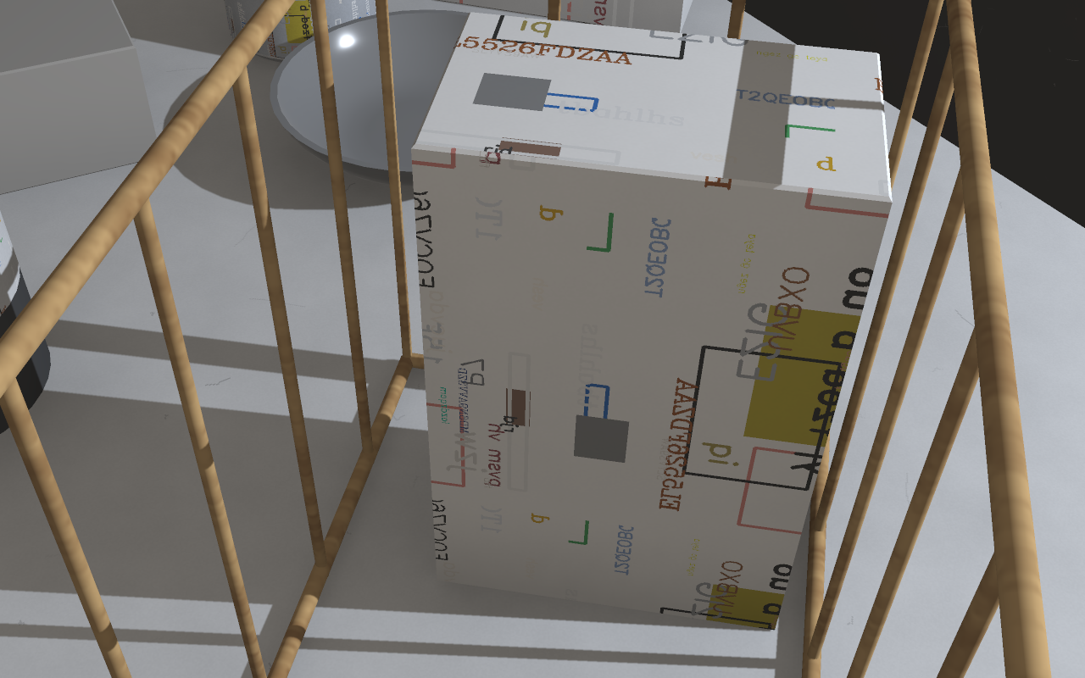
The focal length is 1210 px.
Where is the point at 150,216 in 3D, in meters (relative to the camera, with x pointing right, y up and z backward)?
(-0.069, 0.021, -0.212)

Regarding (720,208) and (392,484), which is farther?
(392,484)

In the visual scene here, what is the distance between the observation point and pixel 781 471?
0.993 feet

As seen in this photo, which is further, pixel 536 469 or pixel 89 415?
pixel 89 415

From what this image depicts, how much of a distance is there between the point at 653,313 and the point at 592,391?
30mm

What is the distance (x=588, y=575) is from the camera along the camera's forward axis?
34.5 cm

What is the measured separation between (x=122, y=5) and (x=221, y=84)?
0.422 meters

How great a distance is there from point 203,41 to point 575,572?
0.363 meters

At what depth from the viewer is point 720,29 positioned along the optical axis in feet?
1.985

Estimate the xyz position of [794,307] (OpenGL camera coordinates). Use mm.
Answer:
(56, 7, -266)

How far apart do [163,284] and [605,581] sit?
0.171m

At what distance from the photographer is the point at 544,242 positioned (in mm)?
265

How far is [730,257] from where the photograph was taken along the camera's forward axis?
26.0 cm

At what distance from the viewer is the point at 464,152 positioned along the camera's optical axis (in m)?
0.252

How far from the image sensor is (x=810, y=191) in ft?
0.805

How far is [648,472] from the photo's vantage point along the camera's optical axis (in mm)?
311

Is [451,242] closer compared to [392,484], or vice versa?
[451,242]
